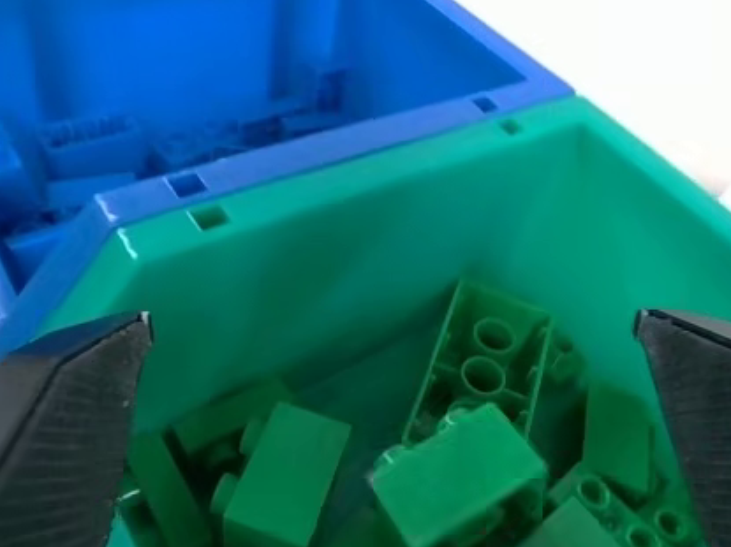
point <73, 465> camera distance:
73 millimetres
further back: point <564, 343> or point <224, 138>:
point <224, 138>
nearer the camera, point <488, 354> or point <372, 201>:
point <372, 201>
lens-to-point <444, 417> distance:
171 millimetres
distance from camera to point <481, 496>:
151 millimetres
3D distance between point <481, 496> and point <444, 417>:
25 millimetres
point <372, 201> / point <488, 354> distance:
61 millimetres
